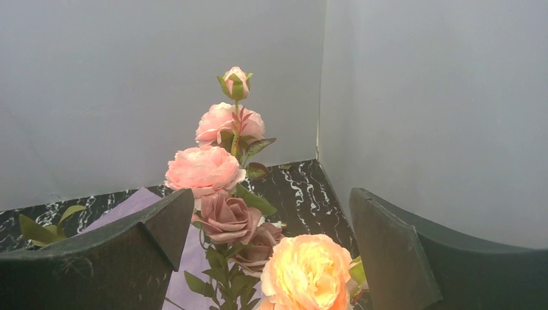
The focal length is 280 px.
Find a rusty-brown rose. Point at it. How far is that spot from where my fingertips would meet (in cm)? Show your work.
Where the fingertips would meet: at (270, 194), depth ≈ 14.9 cm
Rusty-brown rose: at (229, 219), depth ≈ 21.6 cm
Ahead = object depth - fingertip depth = 21.6 - 14.9 = 6.7 cm
Right of the fingertips ≈ -3.3 cm
Down from the fingertips ≈ 2.9 cm
Straight-line distance = sqrt(ahead^2 + right^2 + down^2) = sqrt(6.7^2 + (-3.3)^2 + 2.9^2) = 8.0 cm
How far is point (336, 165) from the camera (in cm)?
76.5
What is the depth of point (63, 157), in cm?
77.2
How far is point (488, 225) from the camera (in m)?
0.279
